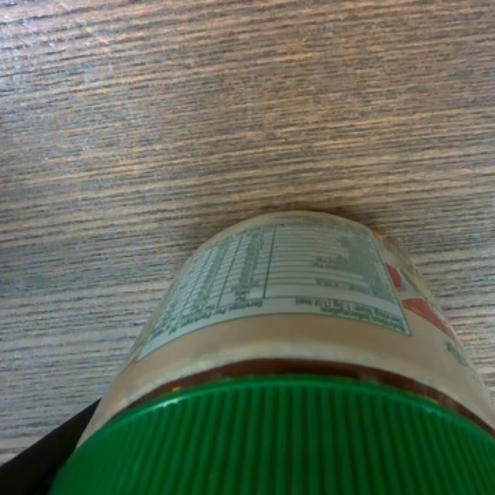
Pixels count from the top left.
I want to know the distance between the gripper fingertips and the green-lidded jar. Answer in cm.

4.6cm

From the gripper's perspective, how far above or below its aim is the nutrition label? Answer in cm.

Up 3.6cm

From this vantage point, how far off is the ribbed green lid? Answer in cm.

4.7cm

How far left or right of the fingertips is the ribbed green lid? Answer in cm.

Right 0.2cm

